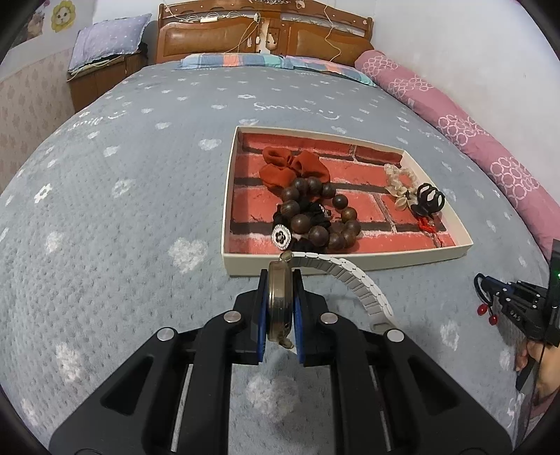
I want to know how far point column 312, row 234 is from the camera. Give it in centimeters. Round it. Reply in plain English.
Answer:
Roughly 20 centimetres.
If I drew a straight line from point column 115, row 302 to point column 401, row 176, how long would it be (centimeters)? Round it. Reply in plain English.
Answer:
I get 46 centimetres.
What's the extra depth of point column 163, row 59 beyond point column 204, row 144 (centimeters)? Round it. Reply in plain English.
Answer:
Close to 76 centimetres.
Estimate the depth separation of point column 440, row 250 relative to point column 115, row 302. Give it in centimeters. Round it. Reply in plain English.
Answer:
Point column 440, row 250 is 6 centimetres farther back.
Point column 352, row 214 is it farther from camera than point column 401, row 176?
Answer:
No
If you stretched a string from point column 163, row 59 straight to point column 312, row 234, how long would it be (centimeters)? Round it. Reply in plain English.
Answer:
Best guess: 178 centimetres.
